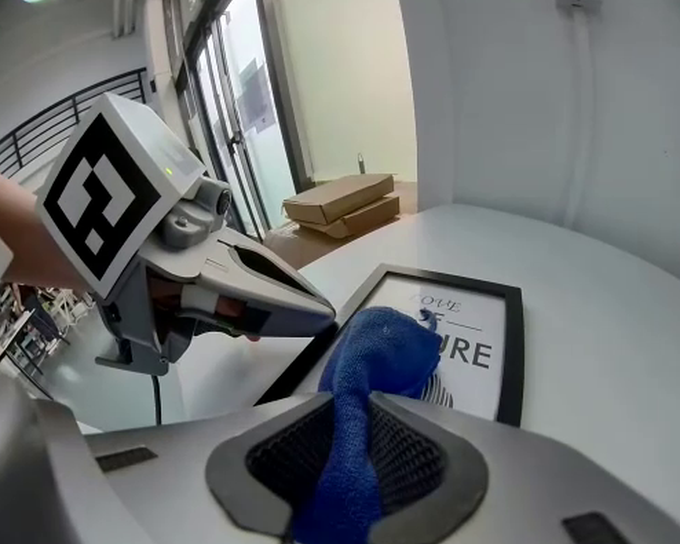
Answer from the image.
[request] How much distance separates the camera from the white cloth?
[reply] Can't see any white cloth.
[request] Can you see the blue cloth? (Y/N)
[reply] Y.
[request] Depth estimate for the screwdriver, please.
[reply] Not in view.
